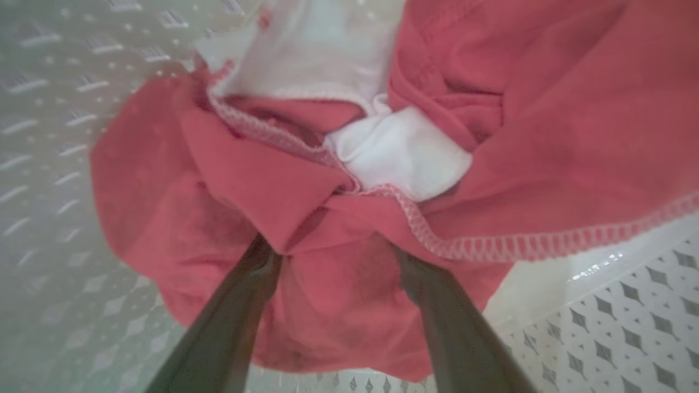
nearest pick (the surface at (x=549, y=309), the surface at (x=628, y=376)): The surface at (x=628, y=376).
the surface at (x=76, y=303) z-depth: 99 mm.
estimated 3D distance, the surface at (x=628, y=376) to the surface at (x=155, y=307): 215 mm.
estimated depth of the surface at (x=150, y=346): 127 mm.
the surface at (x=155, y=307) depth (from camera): 130 mm.
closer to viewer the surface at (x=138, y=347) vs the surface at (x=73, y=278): The surface at (x=73, y=278).
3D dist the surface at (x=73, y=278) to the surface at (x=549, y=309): 216 mm.
